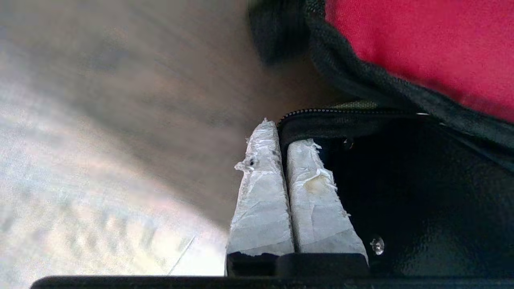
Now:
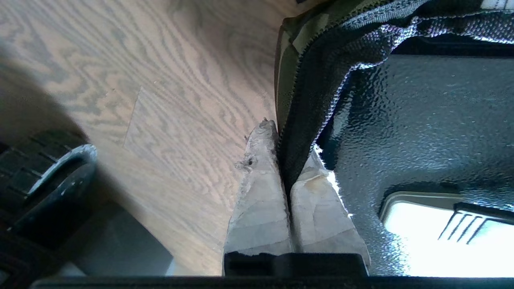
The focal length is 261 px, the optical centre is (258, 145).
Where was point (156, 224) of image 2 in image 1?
out of view
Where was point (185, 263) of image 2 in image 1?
out of view
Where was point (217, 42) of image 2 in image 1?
out of view
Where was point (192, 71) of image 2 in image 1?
out of view
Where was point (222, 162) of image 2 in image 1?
out of view
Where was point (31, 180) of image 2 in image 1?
out of view
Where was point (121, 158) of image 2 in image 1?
out of view
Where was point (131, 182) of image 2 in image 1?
out of view
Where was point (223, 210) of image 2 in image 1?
out of view
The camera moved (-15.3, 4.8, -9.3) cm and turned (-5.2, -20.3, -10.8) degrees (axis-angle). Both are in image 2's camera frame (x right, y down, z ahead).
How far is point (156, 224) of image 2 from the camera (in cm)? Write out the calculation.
In image 1: out of view, so can't triangulate
Depth ~ 52.1 cm
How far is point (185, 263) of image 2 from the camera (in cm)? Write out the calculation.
In image 1: out of view, so can't triangulate
Depth ~ 58.3 cm
